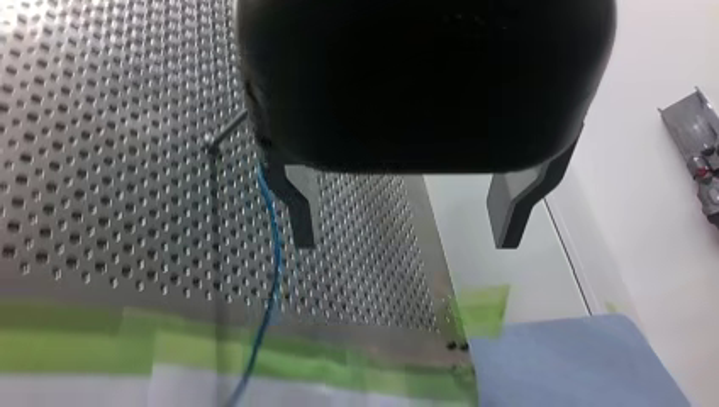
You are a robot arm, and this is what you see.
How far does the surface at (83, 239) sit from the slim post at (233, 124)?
Measured point to point, the slim post at (233, 124) and the surface at (83, 239) are 180 mm apart.
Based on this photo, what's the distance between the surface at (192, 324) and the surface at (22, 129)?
The straight-line distance between the surface at (192, 324) and the surface at (22, 129) is 200 mm.
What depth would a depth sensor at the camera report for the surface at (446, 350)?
The distance from the camera to the surface at (446, 350) is 679 mm.
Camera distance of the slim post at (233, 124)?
Seen from the camera, the slim post at (233, 124) lies at a depth of 509 mm.
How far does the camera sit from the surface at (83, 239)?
Measured from the camera, the surface at (83, 239) is 394 mm away.
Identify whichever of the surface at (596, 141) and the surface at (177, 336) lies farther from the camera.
Comparing the surface at (596, 141) with the surface at (177, 336), the object at greater depth is the surface at (596, 141).
